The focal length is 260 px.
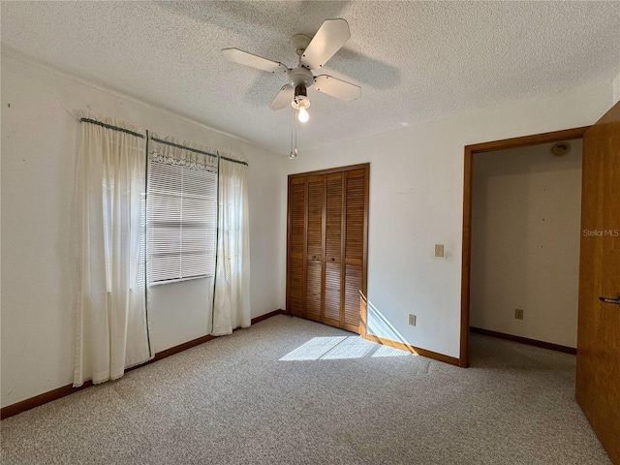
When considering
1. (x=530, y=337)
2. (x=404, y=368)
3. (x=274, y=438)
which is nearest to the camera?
(x=274, y=438)

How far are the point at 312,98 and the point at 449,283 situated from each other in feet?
7.19

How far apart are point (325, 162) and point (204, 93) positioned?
1748 mm

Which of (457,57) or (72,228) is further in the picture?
(72,228)

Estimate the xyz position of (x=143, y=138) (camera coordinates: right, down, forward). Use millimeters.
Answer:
(-1527, -868, 2420)

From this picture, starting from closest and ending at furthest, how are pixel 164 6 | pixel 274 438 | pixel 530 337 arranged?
pixel 164 6, pixel 274 438, pixel 530 337

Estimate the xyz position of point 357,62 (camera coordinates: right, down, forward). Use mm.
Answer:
(322, -1141, 1768)

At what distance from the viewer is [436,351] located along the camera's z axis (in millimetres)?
2701

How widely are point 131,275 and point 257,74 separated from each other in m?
2.00

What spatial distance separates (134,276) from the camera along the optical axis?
2365 millimetres

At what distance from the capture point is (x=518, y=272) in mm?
3191

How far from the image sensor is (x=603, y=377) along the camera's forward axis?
162cm

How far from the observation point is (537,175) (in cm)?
308

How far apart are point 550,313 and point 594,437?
1.64 meters

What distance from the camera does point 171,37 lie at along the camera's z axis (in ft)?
5.14

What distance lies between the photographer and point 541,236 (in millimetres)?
3059

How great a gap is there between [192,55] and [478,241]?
3685 mm

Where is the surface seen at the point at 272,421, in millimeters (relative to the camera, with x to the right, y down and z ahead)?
(-255, 1293, 1798)

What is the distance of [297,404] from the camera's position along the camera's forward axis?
6.48 ft

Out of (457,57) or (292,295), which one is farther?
(292,295)

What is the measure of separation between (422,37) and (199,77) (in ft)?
5.10

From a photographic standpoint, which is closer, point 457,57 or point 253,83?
point 457,57

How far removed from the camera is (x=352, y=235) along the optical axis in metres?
3.33
